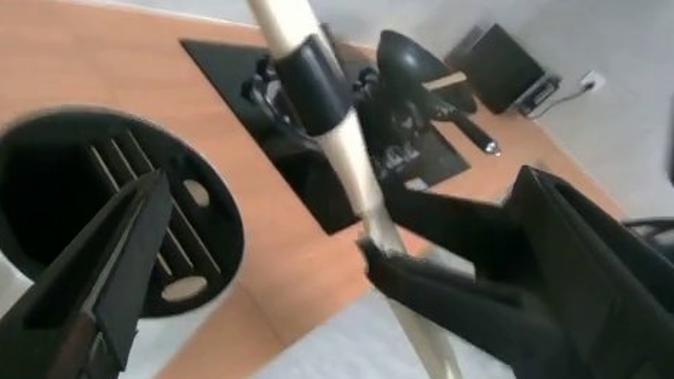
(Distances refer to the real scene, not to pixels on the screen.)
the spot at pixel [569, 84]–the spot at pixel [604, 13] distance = 25.5 cm.
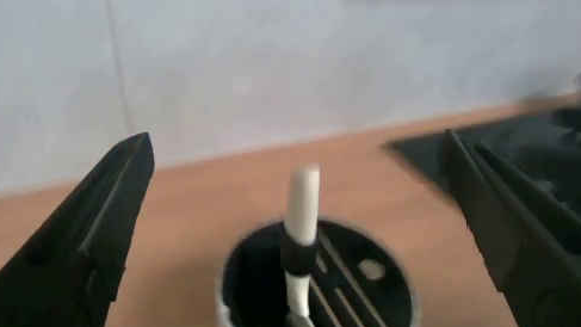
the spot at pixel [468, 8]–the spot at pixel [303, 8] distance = 36.9 cm.
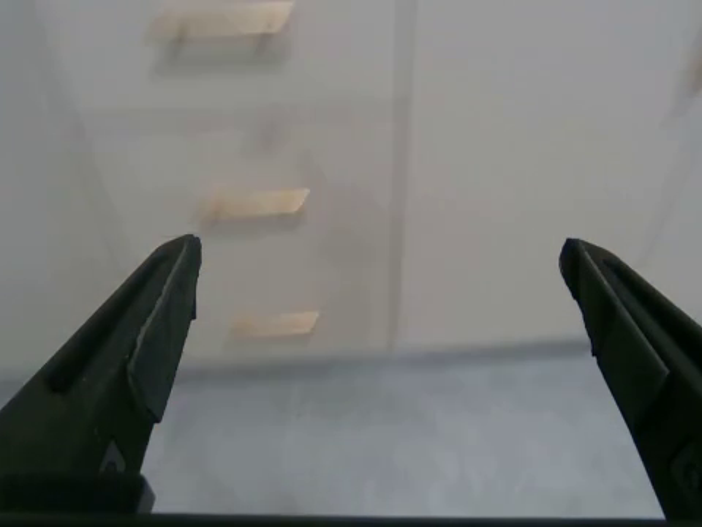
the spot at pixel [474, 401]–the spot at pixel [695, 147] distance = 55.1 cm.
